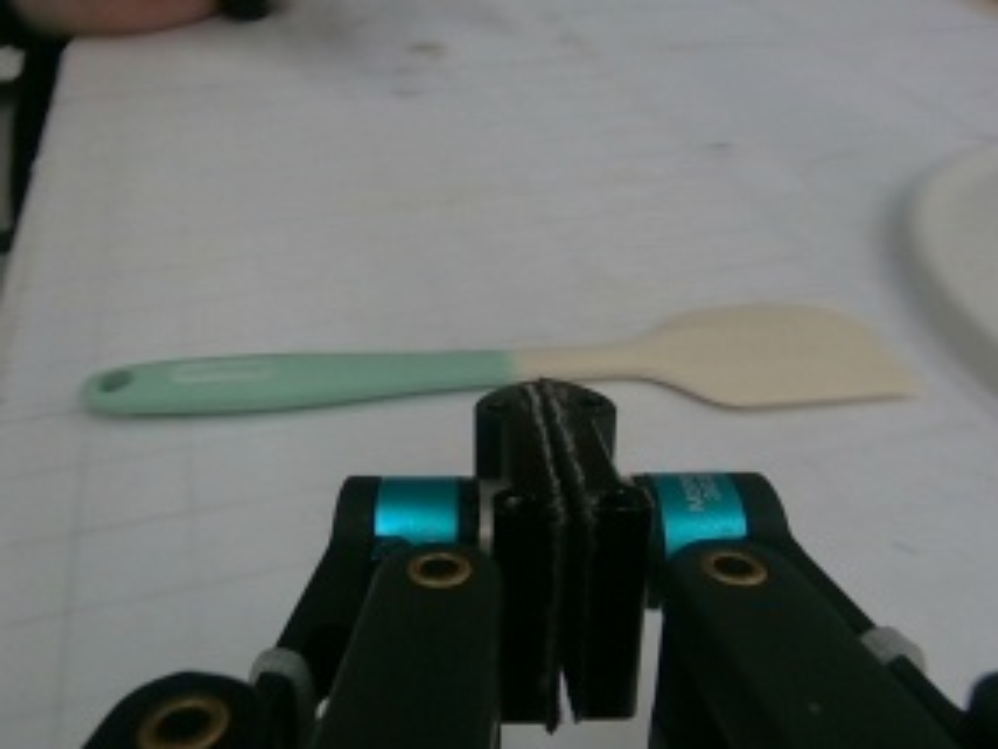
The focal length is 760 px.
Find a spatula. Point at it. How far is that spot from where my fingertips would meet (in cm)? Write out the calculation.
Where the fingertips would meet: at (518, 463), depth: about 11.2 cm
Spatula: at (488, 369), depth: about 19.9 cm
Ahead = object depth - fingertip depth = 19.9 - 11.2 = 8.7 cm
Right of the fingertips: about -0.1 cm
Down from the fingertips: about -2.0 cm
Distance = sqrt(ahead^2 + right^2 + down^2) = sqrt(8.7^2 + (-0.1)^2 + (-2.0)^2) = 8.9 cm
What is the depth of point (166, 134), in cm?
30.1
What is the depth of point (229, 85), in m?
0.337
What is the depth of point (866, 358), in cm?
20.8
